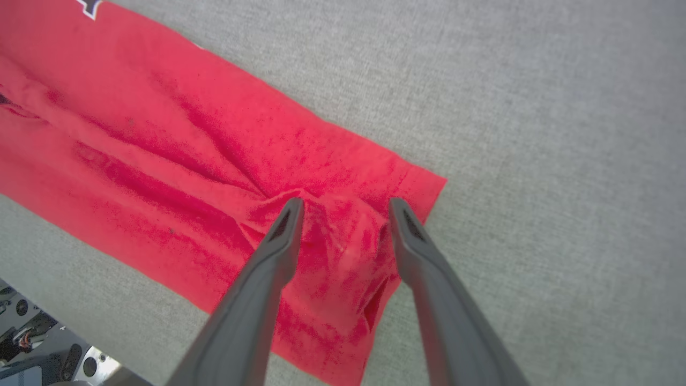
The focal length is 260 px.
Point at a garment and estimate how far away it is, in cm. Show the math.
Position in the image: (161, 151)
Edge pixels: (139, 270), (246, 73)
Span in the image = sqrt((246 - 139)^2 + (270 - 73)^2) = 224 px
True span ≈ 12.7 cm
Distance from the camera = focal length * true span / span in the image = 260 * 12.7 / 224 = 14.7 cm
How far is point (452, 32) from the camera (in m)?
0.14
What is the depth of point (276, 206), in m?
0.14
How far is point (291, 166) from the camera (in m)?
0.14
